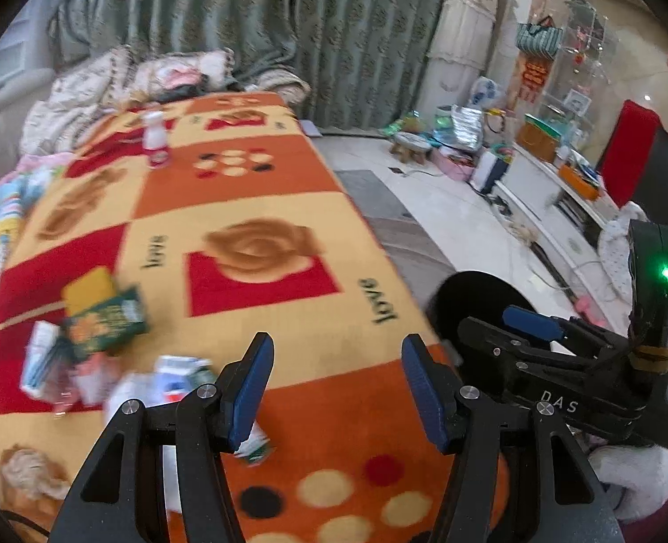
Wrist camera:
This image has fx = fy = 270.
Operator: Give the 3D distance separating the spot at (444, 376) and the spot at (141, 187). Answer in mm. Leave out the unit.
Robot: 492
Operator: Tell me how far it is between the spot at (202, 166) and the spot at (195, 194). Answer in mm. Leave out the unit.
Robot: 99
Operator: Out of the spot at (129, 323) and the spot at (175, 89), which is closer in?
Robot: spot at (129, 323)
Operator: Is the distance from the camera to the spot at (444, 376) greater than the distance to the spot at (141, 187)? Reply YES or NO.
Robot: NO
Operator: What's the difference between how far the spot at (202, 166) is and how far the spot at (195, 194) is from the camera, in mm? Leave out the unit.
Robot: 61
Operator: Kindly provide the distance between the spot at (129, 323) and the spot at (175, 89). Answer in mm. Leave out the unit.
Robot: 1318
